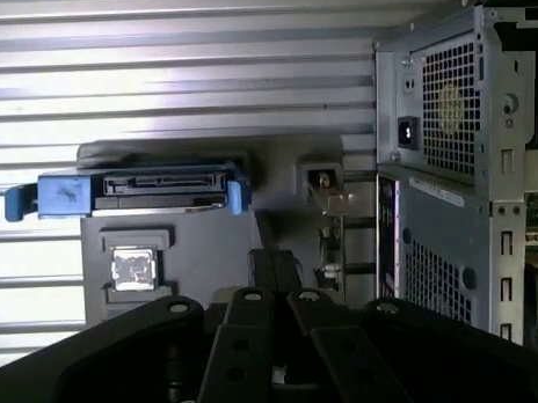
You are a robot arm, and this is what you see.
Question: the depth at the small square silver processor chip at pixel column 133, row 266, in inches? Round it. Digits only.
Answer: 14

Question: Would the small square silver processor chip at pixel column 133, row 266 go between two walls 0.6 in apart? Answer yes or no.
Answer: no

